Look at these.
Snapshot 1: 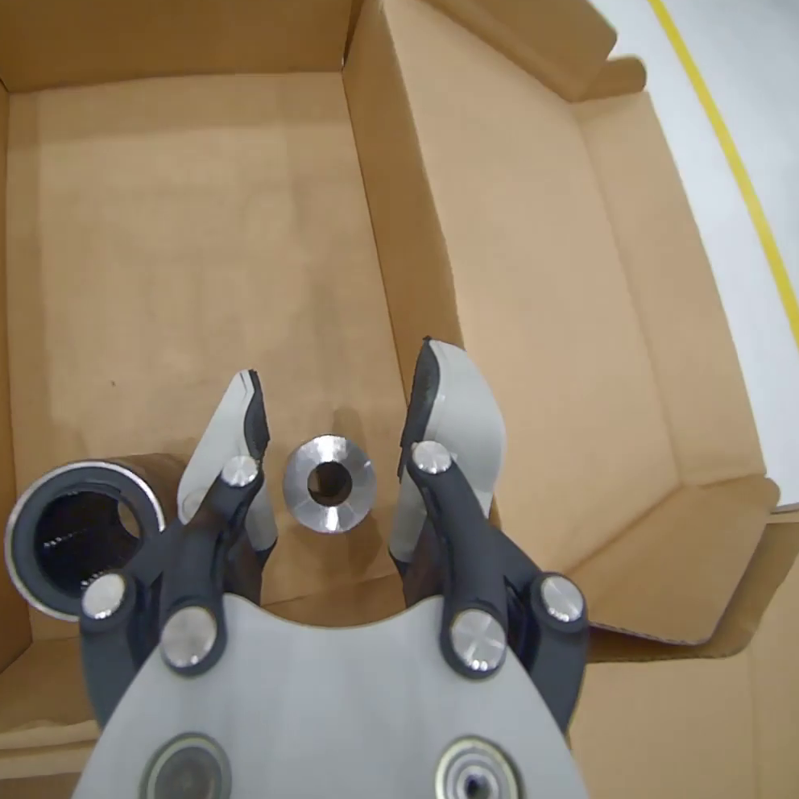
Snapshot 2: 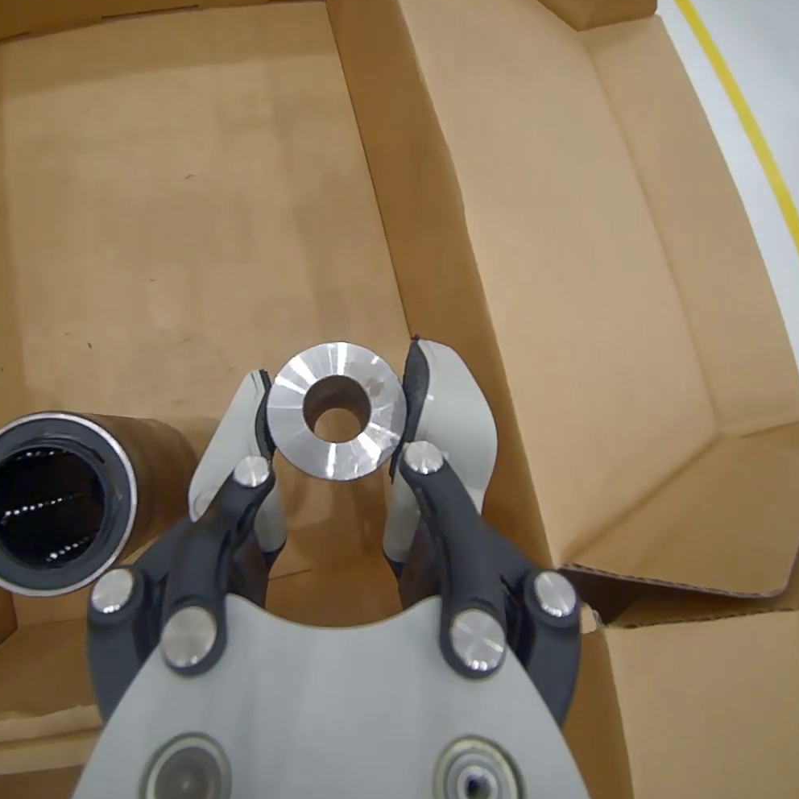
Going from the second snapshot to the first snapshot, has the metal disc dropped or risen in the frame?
dropped
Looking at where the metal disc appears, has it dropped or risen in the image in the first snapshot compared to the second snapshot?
dropped
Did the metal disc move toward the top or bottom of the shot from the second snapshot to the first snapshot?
bottom
